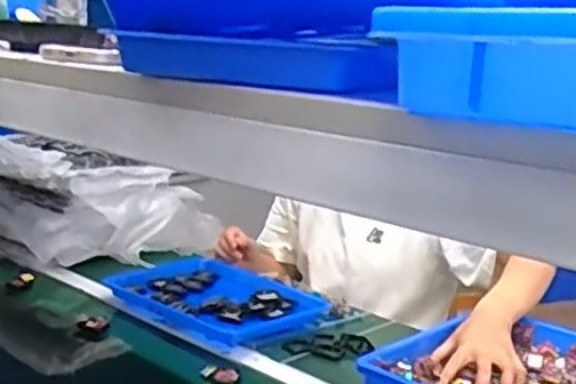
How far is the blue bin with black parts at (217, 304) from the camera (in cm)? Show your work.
Edges: (105, 280), (331, 310)
Physical size ≈ 38.8 cm
Apparent size = √((331 - 105)² + (310 - 280)²) = 228 px
Focal length ≈ 740 px
Distance = focal length × physical size / apparent size = 740 × 38.8 / 228 = 125.9 cm
